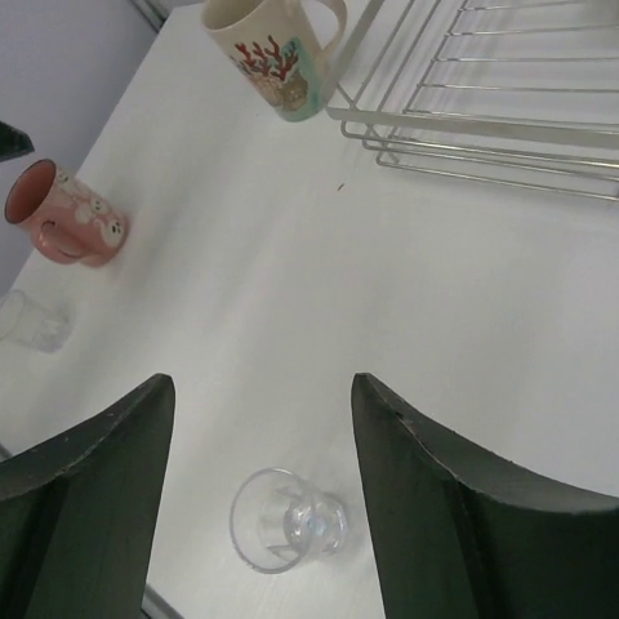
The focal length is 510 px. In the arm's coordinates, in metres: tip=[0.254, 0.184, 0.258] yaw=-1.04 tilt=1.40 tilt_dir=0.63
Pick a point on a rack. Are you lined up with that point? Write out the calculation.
Rack: pixel (546, 96)
Going straight down, the gripper lands at: (448, 498)
Error right in the picture ≈ 0.132 m
Error up in the picture ≈ 0.306 m
Picture right, in the arm's axes = (cos(yaw), sin(yaw)) = (cos(-1.04), sin(-1.04)) = (0.506, -0.862)
Picture up, in the arm's axes = (-sin(yaw), cos(yaw)) = (0.862, 0.506)
Move = error right × picture right + error up × picture up = 0.132 × (0.506, -0.862) + 0.306 × (0.862, 0.506) = (0.331, 0.041) m
Target = tip + move = (0.254, 0.184) + (0.331, 0.041) = (0.585, 0.225) m
Length of the move = √(0.331² + 0.041²) = 0.334 m
Lined up (within 0.02 m)? 0.334 ≥ 0.02, so no
